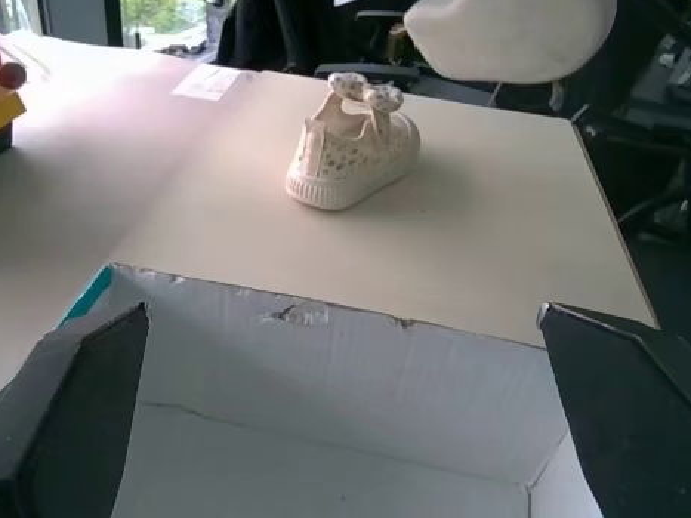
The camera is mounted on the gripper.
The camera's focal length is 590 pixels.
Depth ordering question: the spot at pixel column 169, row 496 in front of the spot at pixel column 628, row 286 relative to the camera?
yep
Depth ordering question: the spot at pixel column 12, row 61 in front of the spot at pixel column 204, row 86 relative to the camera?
yep
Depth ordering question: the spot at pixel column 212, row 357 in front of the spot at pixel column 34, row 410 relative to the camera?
nope
